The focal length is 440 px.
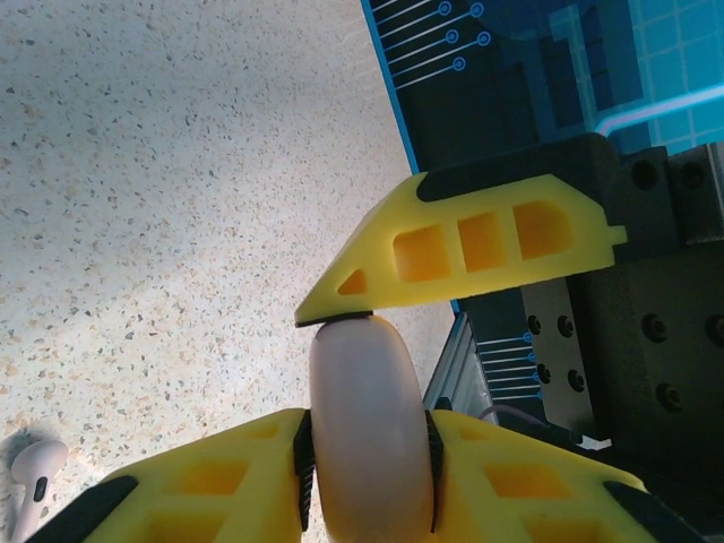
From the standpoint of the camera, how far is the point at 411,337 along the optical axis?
0.492 m

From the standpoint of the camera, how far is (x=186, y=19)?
0.268 metres

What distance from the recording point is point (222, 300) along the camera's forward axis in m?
0.252

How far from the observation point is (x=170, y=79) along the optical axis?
9.74 inches

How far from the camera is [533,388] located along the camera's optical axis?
2.382 feet

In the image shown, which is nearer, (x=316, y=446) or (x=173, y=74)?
(x=316, y=446)

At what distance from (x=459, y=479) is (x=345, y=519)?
20 millimetres

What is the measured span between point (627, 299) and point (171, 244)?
20.4 centimetres

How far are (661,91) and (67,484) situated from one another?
675 mm

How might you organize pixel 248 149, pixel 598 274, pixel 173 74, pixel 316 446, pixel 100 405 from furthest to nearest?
pixel 248 149 → pixel 173 74 → pixel 100 405 → pixel 598 274 → pixel 316 446

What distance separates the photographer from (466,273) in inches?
3.47

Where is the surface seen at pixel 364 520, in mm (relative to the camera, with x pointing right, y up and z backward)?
(0, -39, -67)

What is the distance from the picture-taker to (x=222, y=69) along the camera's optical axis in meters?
0.291

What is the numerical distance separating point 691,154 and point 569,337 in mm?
58

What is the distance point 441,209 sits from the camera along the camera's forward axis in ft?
0.288

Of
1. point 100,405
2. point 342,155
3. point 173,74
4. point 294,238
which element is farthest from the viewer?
point 342,155

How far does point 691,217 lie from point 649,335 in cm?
2.9

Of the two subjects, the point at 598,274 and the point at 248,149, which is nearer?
the point at 598,274

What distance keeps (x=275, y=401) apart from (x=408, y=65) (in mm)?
531

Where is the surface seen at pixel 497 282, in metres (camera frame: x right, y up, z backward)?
(0.027, -0.002, -0.087)

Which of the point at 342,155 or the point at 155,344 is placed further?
the point at 342,155

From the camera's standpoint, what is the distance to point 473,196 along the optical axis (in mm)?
88

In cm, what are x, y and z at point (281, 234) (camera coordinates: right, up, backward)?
(-5.8, 2.6, -31.4)
